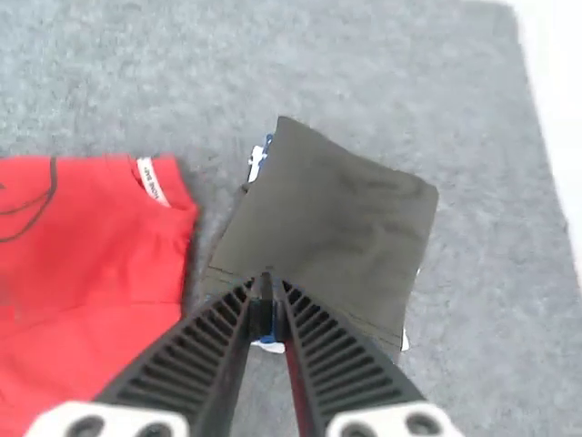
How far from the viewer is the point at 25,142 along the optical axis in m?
0.322

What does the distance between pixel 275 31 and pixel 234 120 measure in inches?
4.58

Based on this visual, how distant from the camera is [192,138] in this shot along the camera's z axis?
365 mm

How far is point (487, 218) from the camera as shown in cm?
44.4

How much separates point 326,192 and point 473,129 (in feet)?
0.773

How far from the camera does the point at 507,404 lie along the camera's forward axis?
390 millimetres

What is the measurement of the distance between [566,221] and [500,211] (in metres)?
0.095

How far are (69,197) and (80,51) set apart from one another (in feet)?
0.472

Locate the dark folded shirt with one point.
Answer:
[336,228]

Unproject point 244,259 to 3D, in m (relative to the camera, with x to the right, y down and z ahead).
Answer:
(-0.040, 0.029, 0.293)

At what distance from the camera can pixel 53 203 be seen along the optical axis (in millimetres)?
293

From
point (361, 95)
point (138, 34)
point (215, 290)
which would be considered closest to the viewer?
point (215, 290)

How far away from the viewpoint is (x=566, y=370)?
422mm

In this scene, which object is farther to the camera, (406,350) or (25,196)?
(406,350)

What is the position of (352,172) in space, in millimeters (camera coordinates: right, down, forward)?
(45, -40, 349)

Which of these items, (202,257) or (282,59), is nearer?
(202,257)

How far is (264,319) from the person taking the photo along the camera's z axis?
12.6 cm

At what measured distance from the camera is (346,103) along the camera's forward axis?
1.402 feet
